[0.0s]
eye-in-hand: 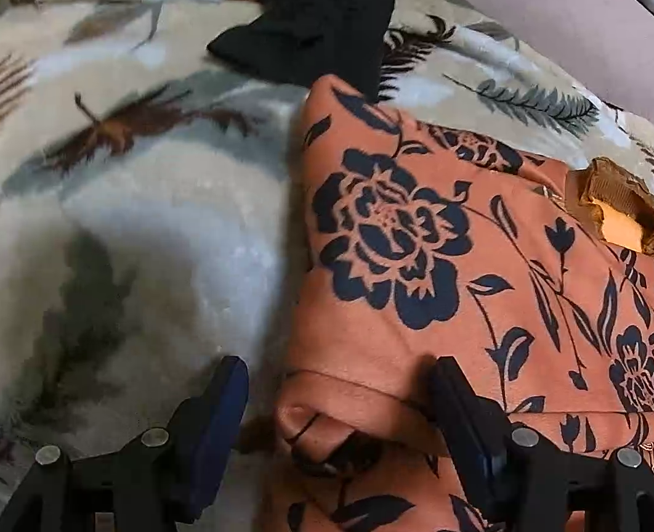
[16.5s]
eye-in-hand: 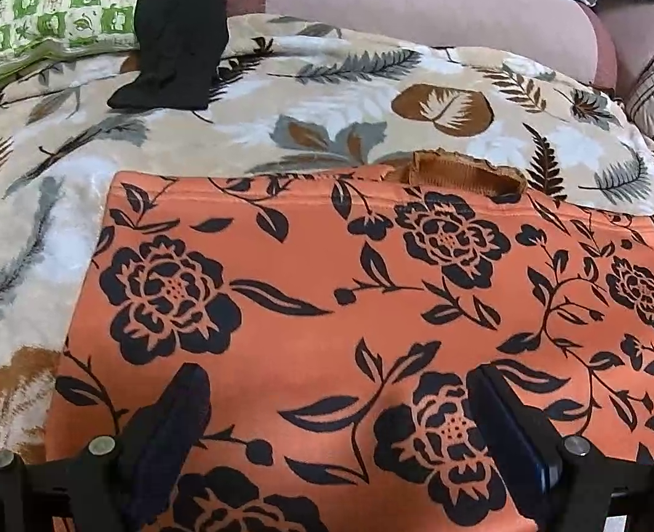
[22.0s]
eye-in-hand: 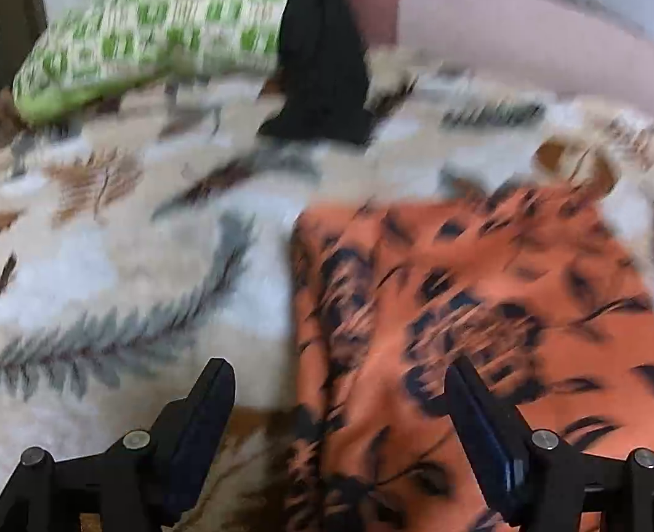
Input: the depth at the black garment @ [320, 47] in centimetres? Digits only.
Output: 41.2
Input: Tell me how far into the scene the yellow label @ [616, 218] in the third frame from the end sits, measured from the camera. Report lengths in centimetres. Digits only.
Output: 24.0
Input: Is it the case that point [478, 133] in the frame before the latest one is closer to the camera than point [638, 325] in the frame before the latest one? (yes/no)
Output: no
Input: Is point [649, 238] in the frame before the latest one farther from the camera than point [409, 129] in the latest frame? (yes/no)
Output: no
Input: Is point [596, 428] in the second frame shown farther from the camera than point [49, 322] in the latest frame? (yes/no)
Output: no
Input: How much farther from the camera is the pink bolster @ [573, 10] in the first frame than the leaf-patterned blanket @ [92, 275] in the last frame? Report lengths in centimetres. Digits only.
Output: 6.8
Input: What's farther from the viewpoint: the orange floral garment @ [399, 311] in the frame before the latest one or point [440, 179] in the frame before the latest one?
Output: point [440, 179] in the frame before the latest one
